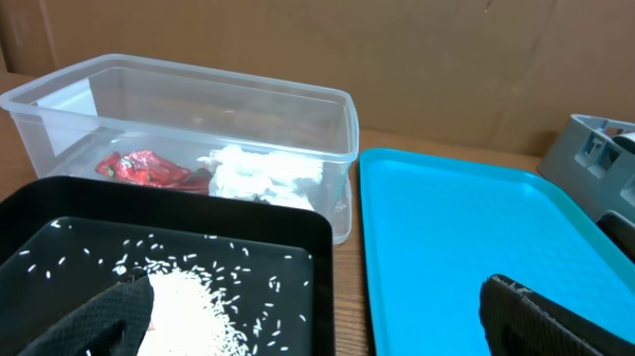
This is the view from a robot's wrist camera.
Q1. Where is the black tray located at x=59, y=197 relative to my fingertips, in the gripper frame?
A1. Left 238 mm; down 91 mm; forward 198 mm

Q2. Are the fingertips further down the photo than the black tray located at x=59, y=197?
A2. Yes

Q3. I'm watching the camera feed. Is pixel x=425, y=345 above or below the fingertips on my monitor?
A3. Below

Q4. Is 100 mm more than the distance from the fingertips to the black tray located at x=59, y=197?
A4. No

